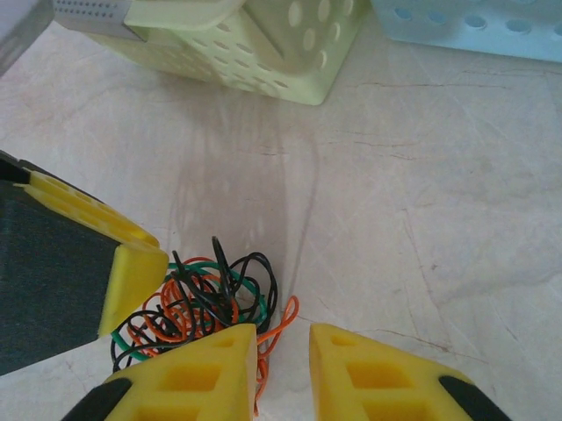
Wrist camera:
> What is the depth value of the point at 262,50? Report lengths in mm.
135 mm
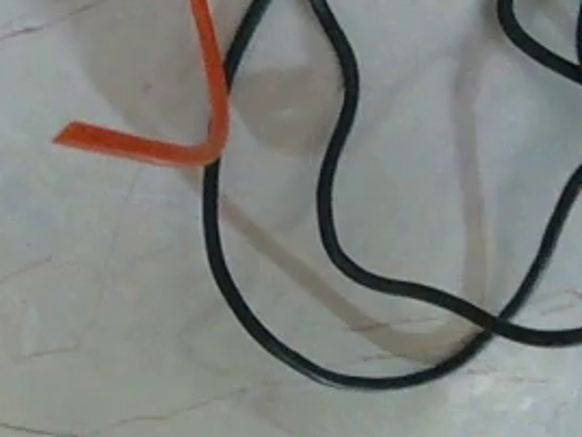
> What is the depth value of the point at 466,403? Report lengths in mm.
115 mm
